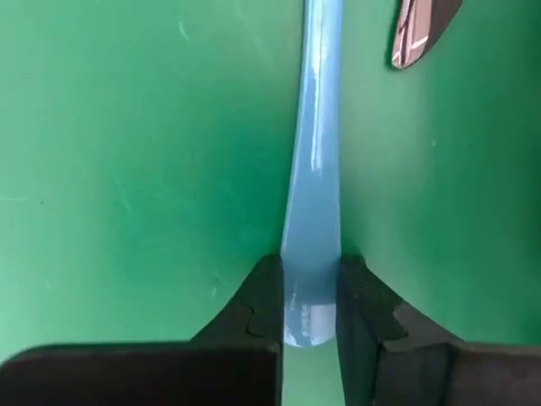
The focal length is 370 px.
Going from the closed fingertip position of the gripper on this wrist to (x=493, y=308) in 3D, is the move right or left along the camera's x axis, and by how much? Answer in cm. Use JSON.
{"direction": "right", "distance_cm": 5.0}

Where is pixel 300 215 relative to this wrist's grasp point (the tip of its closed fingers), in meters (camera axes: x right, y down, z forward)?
(-0.003, -0.016, -0.026)

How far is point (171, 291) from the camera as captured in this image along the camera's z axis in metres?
0.090

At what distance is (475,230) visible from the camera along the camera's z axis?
9.2 centimetres

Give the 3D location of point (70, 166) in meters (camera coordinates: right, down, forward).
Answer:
(-0.047, -0.009, 0.084)

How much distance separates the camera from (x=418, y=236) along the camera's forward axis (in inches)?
3.62

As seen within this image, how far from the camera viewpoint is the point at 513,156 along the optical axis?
0.088 metres

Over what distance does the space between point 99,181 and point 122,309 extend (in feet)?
0.110

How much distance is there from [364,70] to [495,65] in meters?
0.033

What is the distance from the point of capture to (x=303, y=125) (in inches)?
3.08

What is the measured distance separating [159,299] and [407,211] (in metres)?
0.066

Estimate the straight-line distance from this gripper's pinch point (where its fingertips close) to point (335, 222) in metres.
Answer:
0.029

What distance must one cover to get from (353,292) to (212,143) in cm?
4.6

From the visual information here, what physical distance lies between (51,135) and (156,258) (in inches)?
1.46

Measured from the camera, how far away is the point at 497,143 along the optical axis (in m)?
0.087

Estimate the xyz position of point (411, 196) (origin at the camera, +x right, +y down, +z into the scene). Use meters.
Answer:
(0.035, -0.002, 0.089)

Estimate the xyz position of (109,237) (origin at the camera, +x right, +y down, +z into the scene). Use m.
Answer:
(-0.039, 0.008, 0.088)

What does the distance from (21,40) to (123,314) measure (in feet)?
0.221

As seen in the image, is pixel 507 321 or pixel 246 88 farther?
pixel 507 321

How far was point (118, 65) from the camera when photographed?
7.9 cm

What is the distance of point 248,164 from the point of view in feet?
0.265

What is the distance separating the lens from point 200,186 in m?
0.086
